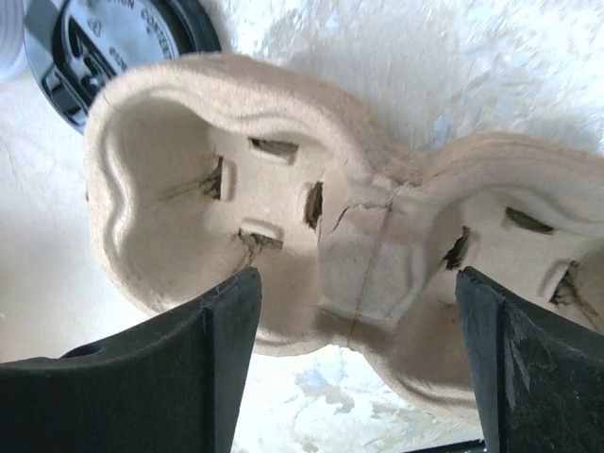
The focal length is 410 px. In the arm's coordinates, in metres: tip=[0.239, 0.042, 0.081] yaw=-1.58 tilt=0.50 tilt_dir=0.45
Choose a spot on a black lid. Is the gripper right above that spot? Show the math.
Black lid: at (89, 37)
Going straight down, the gripper lands at: (358, 274)
Error right in the picture ~ -0.141 m
Error up in the picture ~ 0.079 m
Picture right, in the arm's axes = (cos(yaw), sin(yaw)) = (cos(-1.58), sin(-1.58)) = (-0.009, -1.000)
Picture up, in the arm's axes = (-sin(yaw), cos(yaw)) = (1.000, -0.009)
Move = error right * picture right + error up * picture up = -0.141 * (-0.009, -1.000) + 0.079 * (1.000, -0.009) = (0.080, 0.140) m
New position = tip + move = (0.239, 0.042) + (0.080, 0.140) = (0.319, 0.182) m
Length of the move = sqrt(0.080**2 + 0.140**2) = 0.161 m
Lined up (within 0.02 m)? 0.161 >= 0.02, so no
